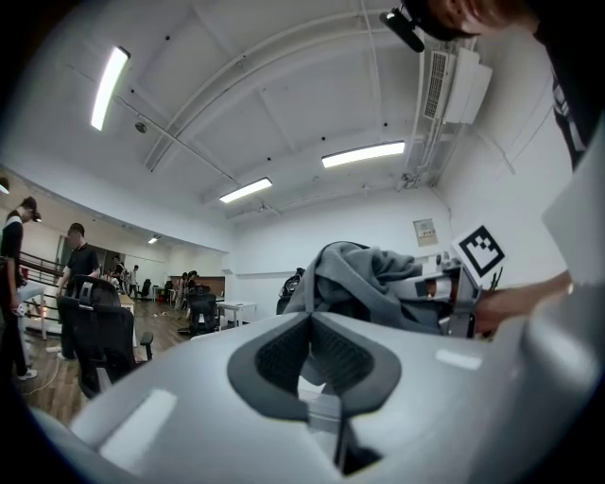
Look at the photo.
Is the spot at (347, 136) out past 1.4 m from the camera?
(1) No (2) Yes
2
Estimate the extra distance from the camera to the spot at (210, 231) compared with the spot at (350, 177).
(1) 0.60 m (2) 0.38 m
1
Need depth of the spot at (215, 143) from the camera.
(1) 1.91 m (2) 1.10 m
1
Quick one: depth of the spot at (392, 208)?
(1) 0.82 m (2) 2.70 m (3) 1.49 m (4) 4.91 m
2
Between the spot at (318, 240) and the spot at (279, 164), what's closest to the camera?
(1) the spot at (279, 164) (2) the spot at (318, 240)
1
